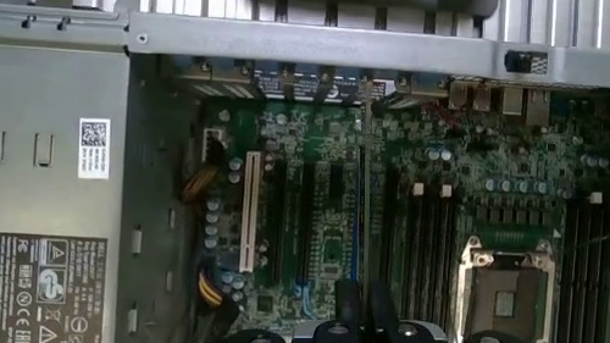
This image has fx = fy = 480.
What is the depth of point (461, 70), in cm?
21.1
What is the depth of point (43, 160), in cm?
20.3
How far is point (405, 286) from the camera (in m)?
0.360
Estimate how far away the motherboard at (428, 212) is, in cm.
36.6
